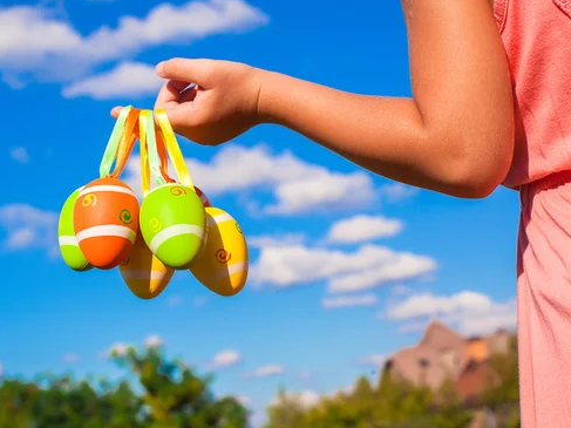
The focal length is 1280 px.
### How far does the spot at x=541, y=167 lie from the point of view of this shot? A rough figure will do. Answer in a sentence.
In camera coordinates, the spot at x=541, y=167 has a depth of 818 mm.

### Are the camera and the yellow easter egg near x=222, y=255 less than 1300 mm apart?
Yep

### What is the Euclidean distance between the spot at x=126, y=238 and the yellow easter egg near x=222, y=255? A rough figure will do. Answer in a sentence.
The spot at x=126, y=238 and the yellow easter egg near x=222, y=255 sit about 73 mm from each other.

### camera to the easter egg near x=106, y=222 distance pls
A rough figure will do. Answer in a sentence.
From the viewpoint of this photo, the easter egg near x=106, y=222 is 911 mm away.

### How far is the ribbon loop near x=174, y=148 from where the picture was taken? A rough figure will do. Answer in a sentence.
The scene depth at the ribbon loop near x=174, y=148 is 930 mm.

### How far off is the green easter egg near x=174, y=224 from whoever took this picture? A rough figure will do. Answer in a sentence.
Looking through the camera, the green easter egg near x=174, y=224 is about 892 mm away.

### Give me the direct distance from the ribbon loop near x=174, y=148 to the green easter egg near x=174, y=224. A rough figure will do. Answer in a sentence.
The distance from the ribbon loop near x=174, y=148 to the green easter egg near x=174, y=224 is 66 mm.

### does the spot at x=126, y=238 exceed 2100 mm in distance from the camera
Nope

